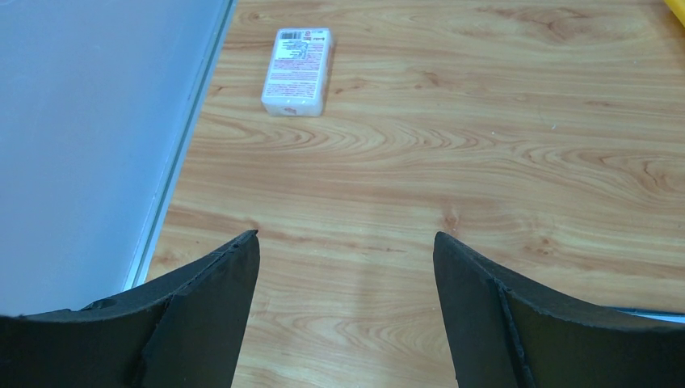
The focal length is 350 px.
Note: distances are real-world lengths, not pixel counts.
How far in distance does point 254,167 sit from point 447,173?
0.720ft

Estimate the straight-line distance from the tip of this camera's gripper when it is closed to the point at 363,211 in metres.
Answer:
0.227

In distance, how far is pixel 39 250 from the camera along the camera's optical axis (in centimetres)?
32.8

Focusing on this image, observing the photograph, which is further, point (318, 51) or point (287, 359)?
point (318, 51)

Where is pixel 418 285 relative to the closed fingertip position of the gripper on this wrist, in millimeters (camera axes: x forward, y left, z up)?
(194, -69, -69)

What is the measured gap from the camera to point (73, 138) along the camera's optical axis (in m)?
0.348

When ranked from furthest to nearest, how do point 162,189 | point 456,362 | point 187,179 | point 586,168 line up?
point 162,189 > point 187,179 > point 586,168 > point 456,362

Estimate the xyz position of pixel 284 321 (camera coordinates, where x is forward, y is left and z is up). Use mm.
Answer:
(349, 64, -124)

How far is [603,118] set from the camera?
14.68 inches

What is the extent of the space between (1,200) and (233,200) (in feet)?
0.642

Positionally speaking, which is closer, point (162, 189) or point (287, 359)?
point (287, 359)

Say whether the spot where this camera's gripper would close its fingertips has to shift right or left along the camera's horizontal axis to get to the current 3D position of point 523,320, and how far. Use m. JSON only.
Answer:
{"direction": "right", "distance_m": 0.038}

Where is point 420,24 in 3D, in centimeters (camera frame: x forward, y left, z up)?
(44.6, -9.2, 22.2)

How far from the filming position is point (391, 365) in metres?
0.323

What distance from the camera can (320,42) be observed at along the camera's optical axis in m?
0.423

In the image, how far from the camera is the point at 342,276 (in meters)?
0.356

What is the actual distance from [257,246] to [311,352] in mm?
231

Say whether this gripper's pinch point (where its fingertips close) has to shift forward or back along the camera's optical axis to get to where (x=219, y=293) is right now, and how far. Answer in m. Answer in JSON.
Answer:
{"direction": "back", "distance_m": 0.049}

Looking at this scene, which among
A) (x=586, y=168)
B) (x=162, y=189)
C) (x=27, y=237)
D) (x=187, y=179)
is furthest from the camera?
(x=162, y=189)

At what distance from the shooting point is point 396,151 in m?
0.393

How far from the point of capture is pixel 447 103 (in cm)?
40.4

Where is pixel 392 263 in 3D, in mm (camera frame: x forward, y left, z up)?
(354, -45, -66)

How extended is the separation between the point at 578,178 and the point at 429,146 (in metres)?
0.155

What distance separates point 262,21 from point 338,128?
210mm

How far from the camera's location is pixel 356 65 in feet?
1.438

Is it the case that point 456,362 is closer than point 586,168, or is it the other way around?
point 456,362

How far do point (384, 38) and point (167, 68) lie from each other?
0.288m
